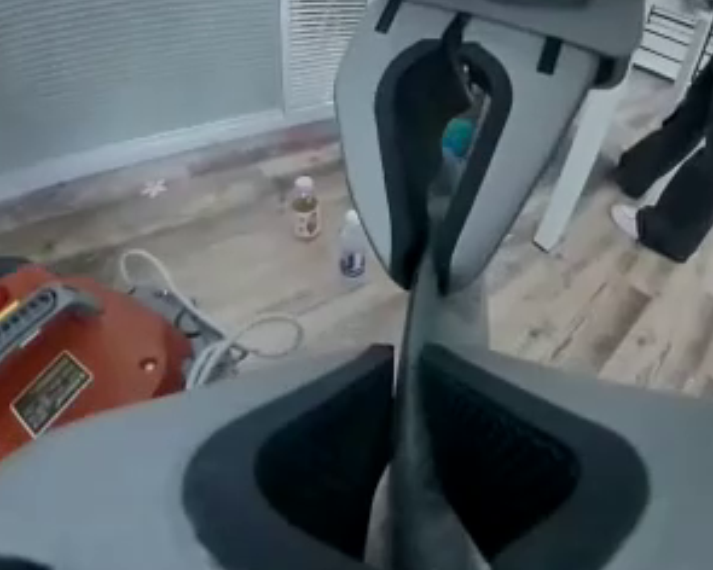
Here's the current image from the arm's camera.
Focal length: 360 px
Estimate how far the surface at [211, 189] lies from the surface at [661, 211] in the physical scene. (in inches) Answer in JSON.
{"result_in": 54.6}
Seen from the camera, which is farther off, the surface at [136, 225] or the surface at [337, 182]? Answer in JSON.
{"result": "surface at [337, 182]"}
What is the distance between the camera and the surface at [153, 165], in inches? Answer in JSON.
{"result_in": 44.3}
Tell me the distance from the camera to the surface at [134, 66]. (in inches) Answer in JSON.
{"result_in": 35.7}
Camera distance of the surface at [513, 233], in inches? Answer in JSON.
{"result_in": 39.5}
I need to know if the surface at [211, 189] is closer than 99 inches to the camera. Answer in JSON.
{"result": true}
